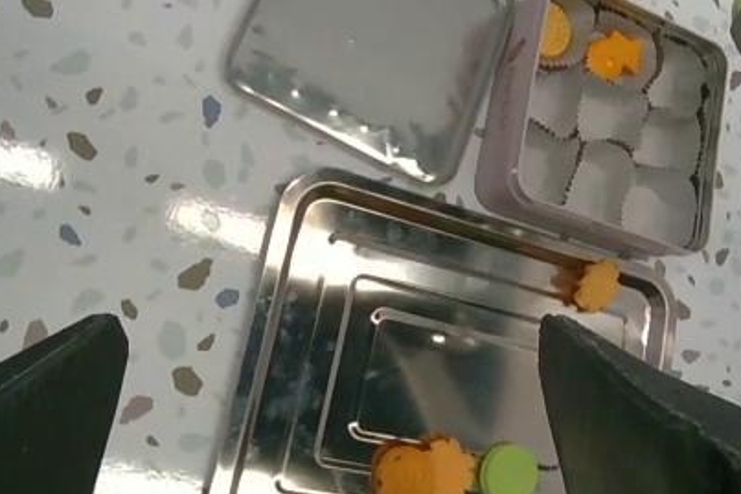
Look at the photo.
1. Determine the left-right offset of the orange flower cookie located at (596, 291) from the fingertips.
Something like 187mm right.
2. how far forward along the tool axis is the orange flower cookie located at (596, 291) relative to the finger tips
241mm more.
